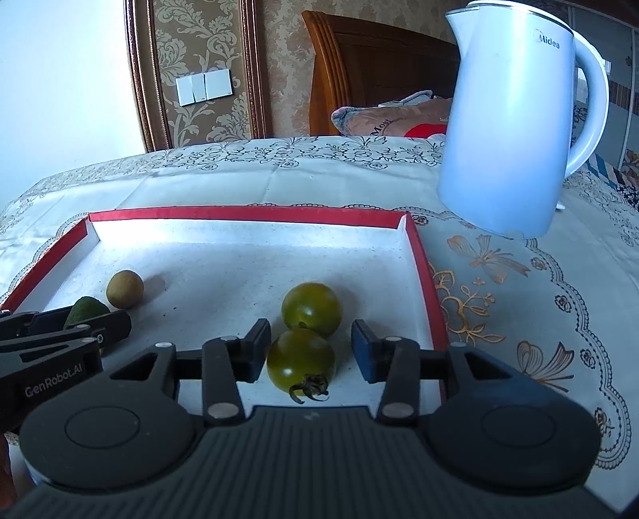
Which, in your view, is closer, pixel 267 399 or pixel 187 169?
pixel 267 399

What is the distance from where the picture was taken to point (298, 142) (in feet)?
1.575

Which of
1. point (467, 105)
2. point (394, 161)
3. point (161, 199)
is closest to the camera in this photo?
point (467, 105)

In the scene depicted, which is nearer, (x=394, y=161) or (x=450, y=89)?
(x=394, y=161)

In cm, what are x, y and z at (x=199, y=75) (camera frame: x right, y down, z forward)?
(-32.9, -52.7, 73.1)

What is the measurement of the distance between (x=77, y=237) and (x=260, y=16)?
0.970 m

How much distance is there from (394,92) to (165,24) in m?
0.998

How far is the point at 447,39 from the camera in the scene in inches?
57.99

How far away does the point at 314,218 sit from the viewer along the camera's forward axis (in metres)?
0.231

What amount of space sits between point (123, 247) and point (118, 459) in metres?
0.269

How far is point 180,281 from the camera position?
21.5cm

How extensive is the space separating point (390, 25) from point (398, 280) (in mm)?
1531

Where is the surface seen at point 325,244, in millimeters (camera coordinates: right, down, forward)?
(13, -7, 237)

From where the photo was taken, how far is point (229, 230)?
24.3 centimetres

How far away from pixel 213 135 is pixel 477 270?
2.884 ft

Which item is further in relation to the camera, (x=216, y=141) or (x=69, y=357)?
(x=216, y=141)

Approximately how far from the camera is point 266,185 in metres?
0.347

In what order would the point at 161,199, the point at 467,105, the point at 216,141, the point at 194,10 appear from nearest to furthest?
the point at 467,105
the point at 161,199
the point at 194,10
the point at 216,141

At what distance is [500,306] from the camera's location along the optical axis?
180mm

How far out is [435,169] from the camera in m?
0.375

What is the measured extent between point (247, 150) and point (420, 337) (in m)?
0.407

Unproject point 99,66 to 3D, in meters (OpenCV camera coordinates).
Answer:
(-0.593, -0.524, 0.556)

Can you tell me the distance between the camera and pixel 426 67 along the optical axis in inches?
51.13
